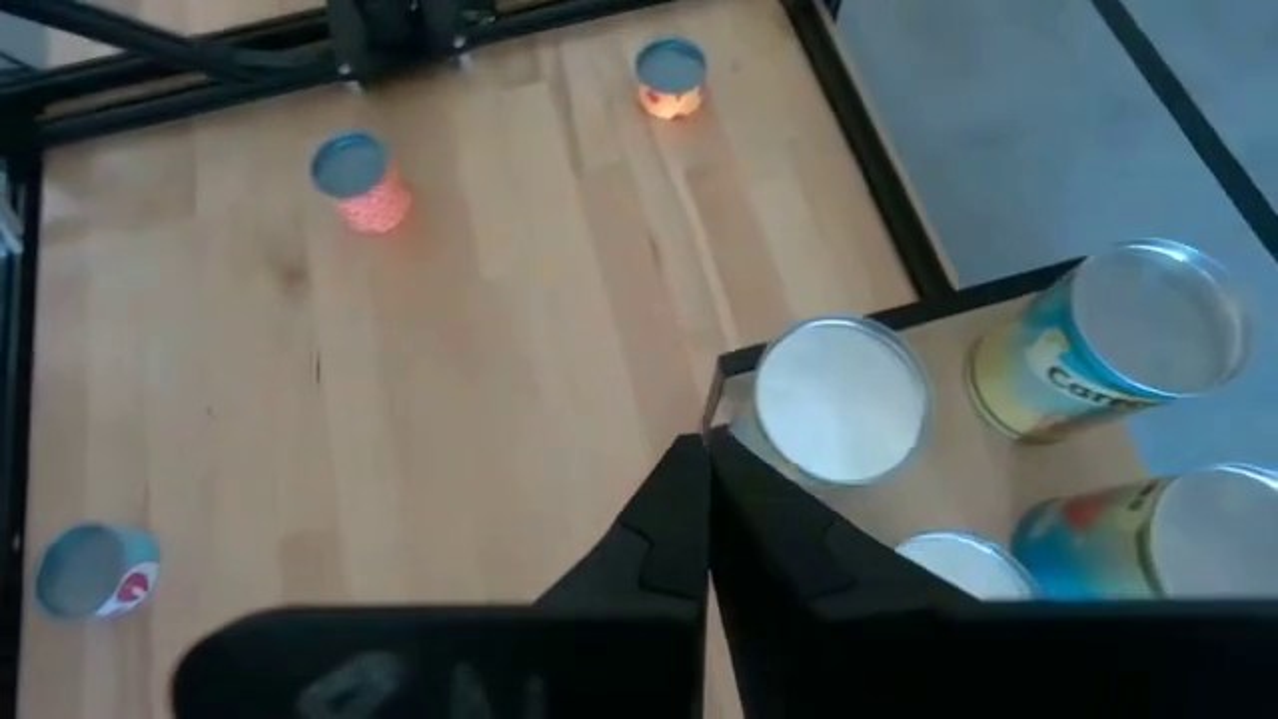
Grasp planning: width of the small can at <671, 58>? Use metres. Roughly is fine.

The small can at <671, 58>: about 0.06 m.

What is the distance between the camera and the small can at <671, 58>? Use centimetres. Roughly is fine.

It's roughly 57 cm from the lens.

